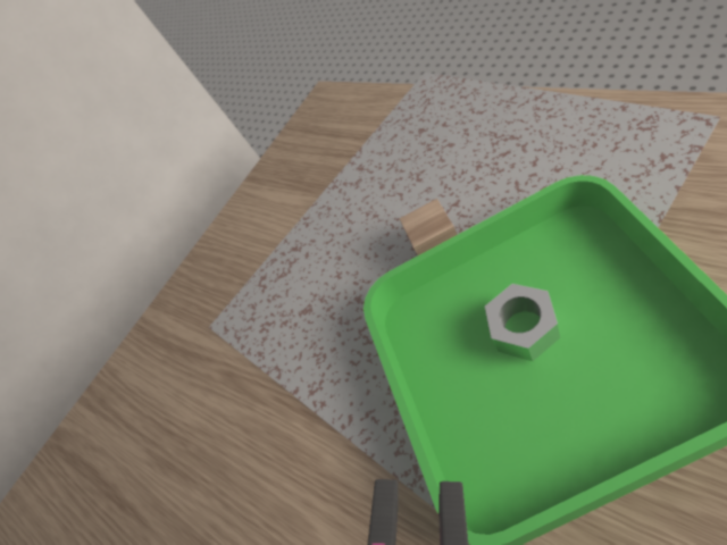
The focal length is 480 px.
closest to lens, the cube seen at (427, 226) or the tray seen at (592, 386) ... the tray
farther-by the point at (370, 150) vs the nut seen at (517, 304) ... 16 cm
the point at (124, 411) z-depth ... 40 cm
the point at (108, 55) z-depth ... 63 cm
farther from viewpoint the point at (308, 354) vs the point at (35, 2) ... the point at (35, 2)
